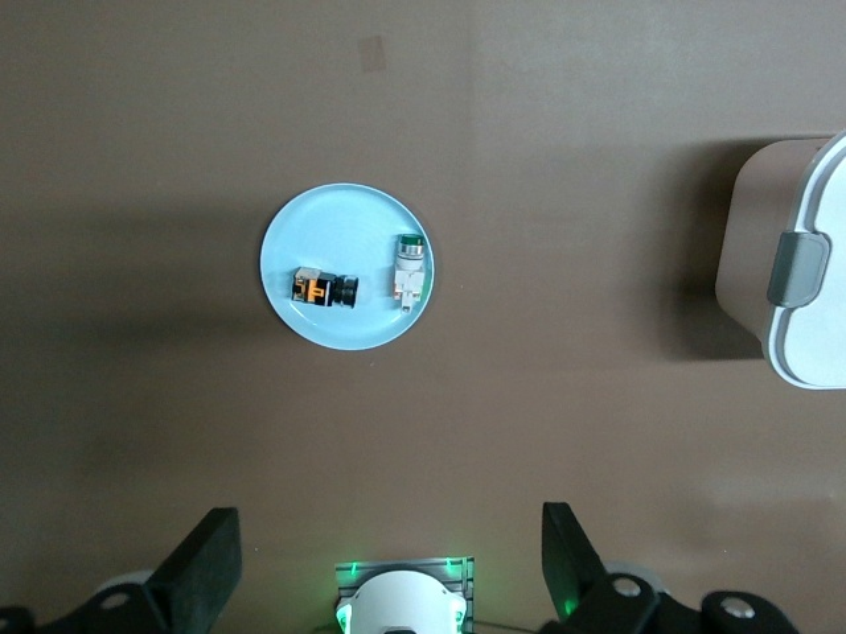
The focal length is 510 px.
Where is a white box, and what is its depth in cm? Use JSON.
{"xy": [809, 278], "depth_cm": 42.7}
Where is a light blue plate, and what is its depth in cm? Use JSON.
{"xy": [346, 225], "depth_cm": 54.8}
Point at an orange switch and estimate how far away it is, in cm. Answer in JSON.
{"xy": [327, 289], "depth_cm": 53.5}
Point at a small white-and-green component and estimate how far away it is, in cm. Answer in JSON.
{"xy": [407, 271], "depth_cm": 53.5}
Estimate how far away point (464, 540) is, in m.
0.71
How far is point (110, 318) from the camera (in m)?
0.57
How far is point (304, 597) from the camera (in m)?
0.74
